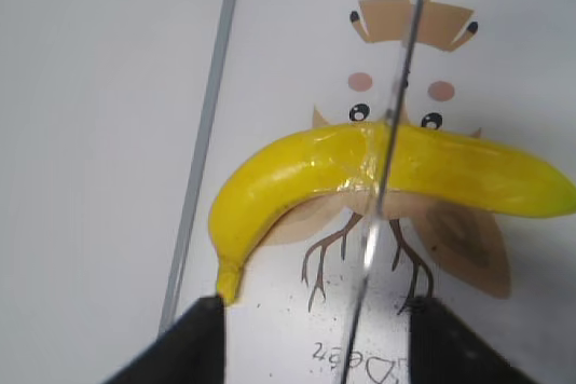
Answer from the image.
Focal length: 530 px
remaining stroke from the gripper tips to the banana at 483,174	0.128 m
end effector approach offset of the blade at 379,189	0.138 m
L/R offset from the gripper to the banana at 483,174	right 0.078 m
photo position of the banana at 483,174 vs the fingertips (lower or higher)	higher
